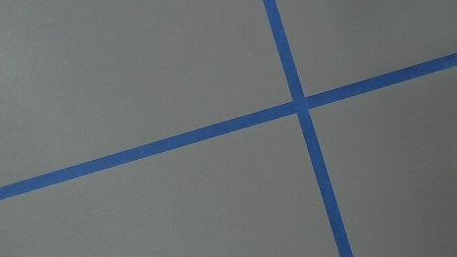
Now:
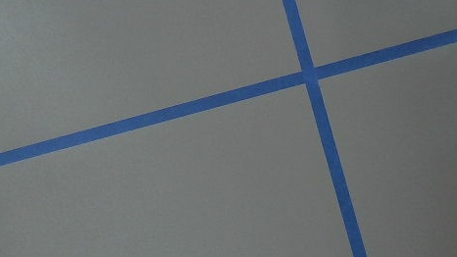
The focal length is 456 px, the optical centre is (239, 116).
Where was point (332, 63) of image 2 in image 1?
[323, 92]
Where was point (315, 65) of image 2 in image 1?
[305, 94]
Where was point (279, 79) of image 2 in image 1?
[271, 109]
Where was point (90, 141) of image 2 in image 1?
[89, 173]
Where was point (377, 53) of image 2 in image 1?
[365, 82]
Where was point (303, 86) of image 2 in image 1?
[295, 116]
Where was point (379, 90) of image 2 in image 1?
[368, 118]
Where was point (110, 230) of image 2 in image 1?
out of view
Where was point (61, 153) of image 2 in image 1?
[61, 185]
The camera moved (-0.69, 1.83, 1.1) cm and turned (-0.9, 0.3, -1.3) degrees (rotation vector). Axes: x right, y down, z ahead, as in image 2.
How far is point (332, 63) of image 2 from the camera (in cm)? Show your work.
Match in image 1: (323, 92)
Lens distortion: small
Corrected for the turn = (323, 92) rotated by (0.9, -0.3, 1.3) degrees = (321, 87)
Shift in y = 87 − 63 = 24 px
Pixels from centre = 87 − 116 = -29 px
Depth = (focal length × move down − pixels from centre × move ahead) / shift = (456 × 1.83 − (-29) × 1.1) / 24 = (834.48 − (-31.9)) / 24 = 866.38 / 24 = 36.1 cm
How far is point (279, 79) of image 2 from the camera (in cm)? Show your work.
Match in image 1: (271, 109)
Lens distortion: small
Corrected for the turn = (271, 109) rotated by (0.9, -0.3, 1.3) degrees = (269, 103)
Shift in y = 103 − 79 = 24 px
Pixels from centre = 103 − 116 = -13 px
Depth = (focal length × move down − pixels from centre × move ahead) / shift = (456 × 1.83 − (-13) × 1.1) / 24 = (834.48 − (-14.3)) / 24 = 848.78 / 24 = 35.4 cm
